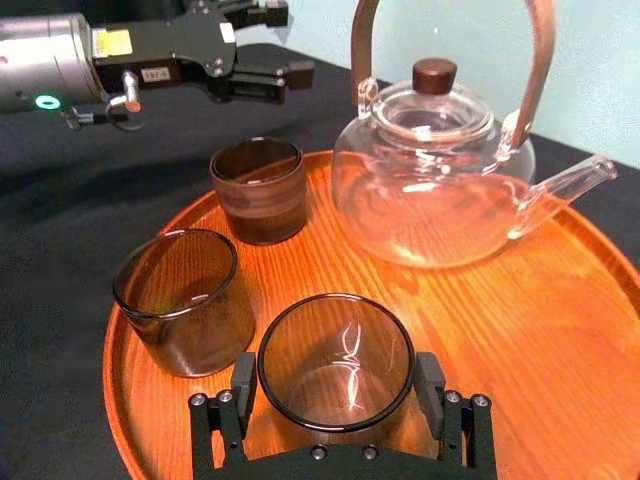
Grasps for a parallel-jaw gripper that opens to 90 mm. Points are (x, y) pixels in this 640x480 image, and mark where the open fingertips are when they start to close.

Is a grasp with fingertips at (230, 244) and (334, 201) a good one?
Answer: No

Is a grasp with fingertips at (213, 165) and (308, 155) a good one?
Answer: No

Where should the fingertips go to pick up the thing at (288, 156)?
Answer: [[206, 203], [318, 180]]

